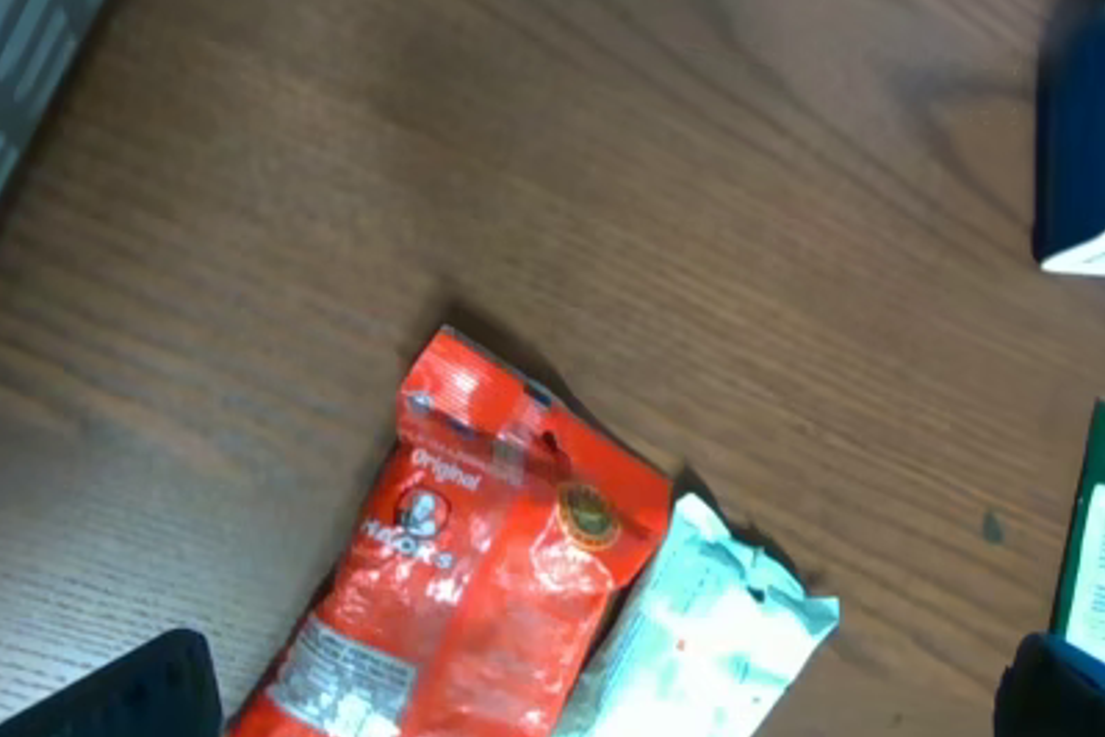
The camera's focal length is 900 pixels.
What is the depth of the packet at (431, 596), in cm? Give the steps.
Physical size ≈ 9.0 cm
Opposite edges: (346, 554), (576, 668)
Size in the image = √((576 − 346)² + (668 − 554)²) = 257 px
Distance from the camera = focal length × physical size / size in the image = 900 × 9.0 / 257 = 31.5 cm
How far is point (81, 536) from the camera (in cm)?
29.9
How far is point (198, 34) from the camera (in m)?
0.312
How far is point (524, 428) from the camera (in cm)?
32.5
